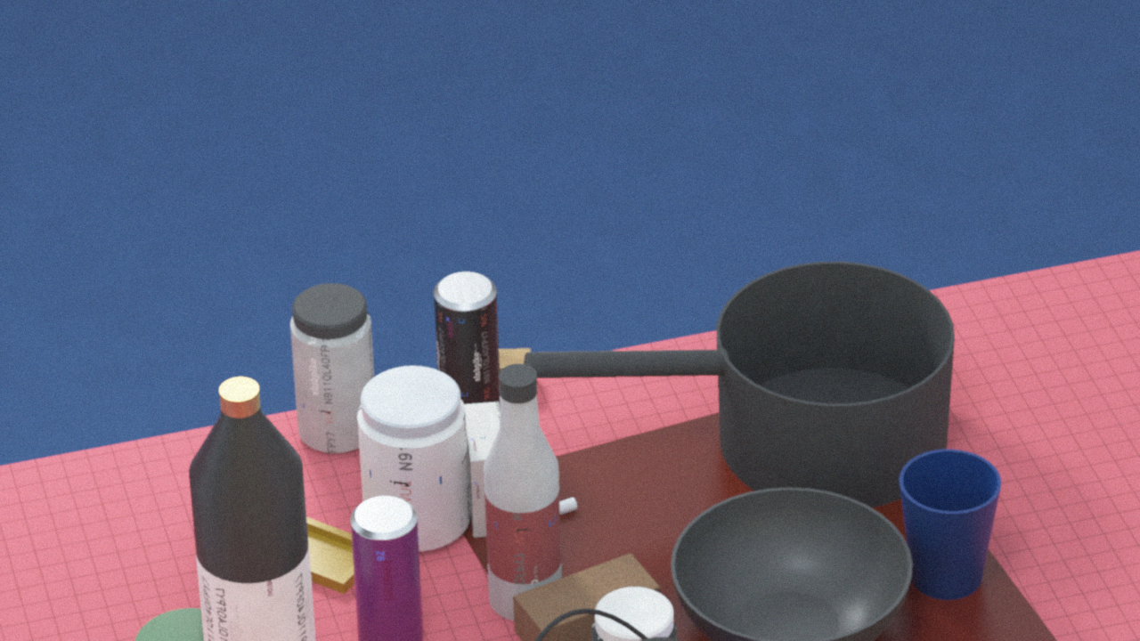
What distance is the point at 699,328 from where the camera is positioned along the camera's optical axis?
5.29 meters

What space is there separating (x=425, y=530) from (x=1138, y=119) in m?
2.12

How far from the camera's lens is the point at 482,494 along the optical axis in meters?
3.71

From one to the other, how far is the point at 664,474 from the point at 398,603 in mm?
322

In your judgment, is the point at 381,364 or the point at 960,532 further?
the point at 381,364

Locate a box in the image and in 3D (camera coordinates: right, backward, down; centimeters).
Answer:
(575, 596), at (0.5, -361.4, 22.3)

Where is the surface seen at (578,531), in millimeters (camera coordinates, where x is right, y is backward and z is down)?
(7, -3741, 176)

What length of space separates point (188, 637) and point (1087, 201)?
2.10 m

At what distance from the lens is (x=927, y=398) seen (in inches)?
146.45

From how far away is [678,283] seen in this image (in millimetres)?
5358

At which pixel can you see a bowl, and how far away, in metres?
[791, 568], 3.680 metres

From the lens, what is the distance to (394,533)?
3540mm

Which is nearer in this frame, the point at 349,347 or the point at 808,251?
the point at 349,347

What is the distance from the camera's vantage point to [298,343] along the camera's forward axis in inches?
148.34

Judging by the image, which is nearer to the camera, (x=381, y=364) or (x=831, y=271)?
(x=831, y=271)

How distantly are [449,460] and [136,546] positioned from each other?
0.28 m

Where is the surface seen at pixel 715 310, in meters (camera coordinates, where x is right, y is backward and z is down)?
(0.172, -5.314, -0.012)

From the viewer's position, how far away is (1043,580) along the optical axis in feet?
12.08

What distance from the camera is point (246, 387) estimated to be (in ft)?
11.16
